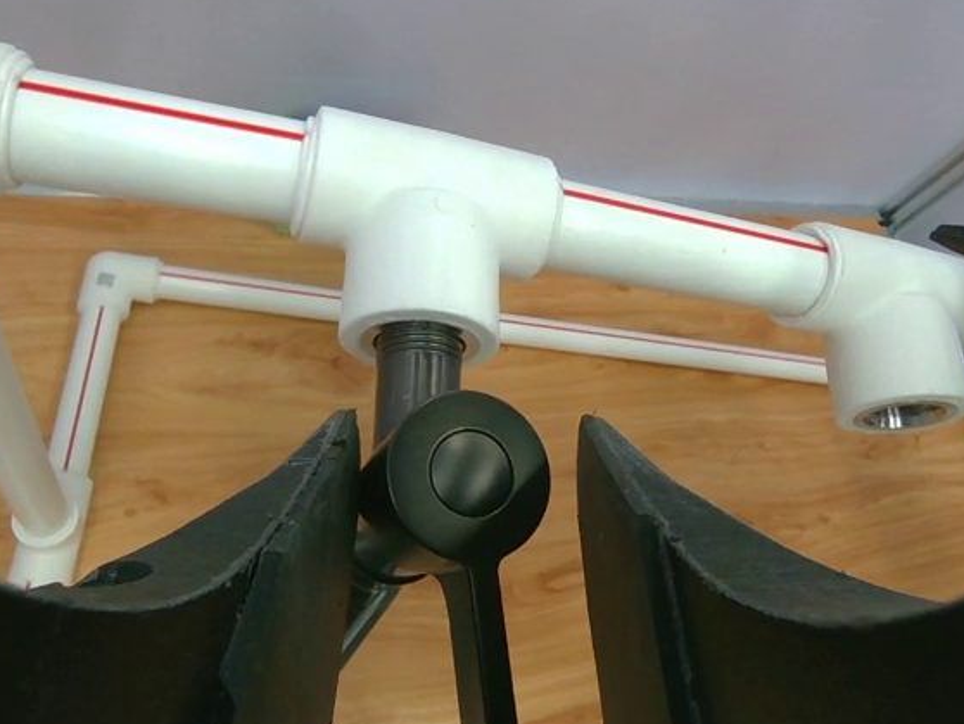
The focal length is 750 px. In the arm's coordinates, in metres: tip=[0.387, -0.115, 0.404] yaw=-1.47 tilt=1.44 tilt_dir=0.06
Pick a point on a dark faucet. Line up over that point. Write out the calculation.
Dark faucet: at (470, 470)
Spot straight below the gripper: (279, 675)
Error right in the image ~ -0.007 m (measured in the arm's xy plane; from this camera angle, the point appears right of the landing spot)
Error up in the image ~ -0.017 m (measured in the arm's xy plane; from this camera angle, the point appears above the landing spot)
Image right, in the arm's axes = (cos(yaw), sin(yaw)) = (cos(-1.47), sin(-1.47)) = (0.101, -0.995)
Image up, in the arm's axes = (-sin(yaw), cos(yaw)) = (0.995, 0.101)
Move = error right * image right + error up * image up = -0.007 * (0.101, -0.995) + (-0.017) * (0.995, 0.101) = (-0.018, 0.005) m
Target = tip + move = (0.387, -0.115) + (-0.018, 0.005) = (0.369, -0.110) m
Distance to move = sqrt((-0.018)**2 + 0.005**2) = 0.019 m
Lined up before the move (within 0.02 m)? 0.019 < 0.02, so yes
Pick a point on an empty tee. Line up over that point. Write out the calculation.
Empty tee: at (897, 327)
Spot straight below the gripper: (279, 675)
Error right in the image ~ 0.128 m
Error up in the image ~ 0.053 m
Image right, in the arm's axes = (cos(yaw), sin(yaw)) = (cos(-1.47), sin(-1.47)) = (0.101, -0.995)
Image up, in the arm's axes = (-sin(yaw), cos(yaw)) = (0.995, 0.101)
Move = error right * image right + error up * image up = 0.128 * (0.101, -0.995) + 0.053 * (0.995, 0.101) = (0.066, -0.122) m
Target = tip + move = (0.387, -0.115) + (0.066, -0.122) = (0.453, -0.237) m
Distance to move = sqrt(0.066**2 + (-0.122)**2) = 0.139 m
Lined up before the move (within 0.02 m)? 0.139 >= 0.02, so no
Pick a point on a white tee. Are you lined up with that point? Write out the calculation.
White tee: at (427, 206)
Spot straight below the gripper: (279, 675)
Error right in the image ~ -0.013 m (measured in the arm's xy plane; from this camera angle, the point appears right of the landing spot)
Error up in the image ~ 0.055 m
Image right, in the arm's axes = (cos(yaw), sin(yaw)) = (cos(-1.47), sin(-1.47)) = (0.101, -0.995)
Image up, in the arm's axes = (-sin(yaw), cos(yaw)) = (0.995, 0.101)
Move = error right * image right + error up * image up = -0.013 * (0.101, -0.995) + 0.055 * (0.995, 0.101) = (0.053, 0.018) m
Target = tip + move = (0.387, -0.115) + (0.053, 0.018) = (0.440, -0.097) m
Distance to move = sqrt(0.053**2 + 0.018**2) = 0.056 m
Lined up (within 0.02 m)? 0.056 >= 0.02, so no
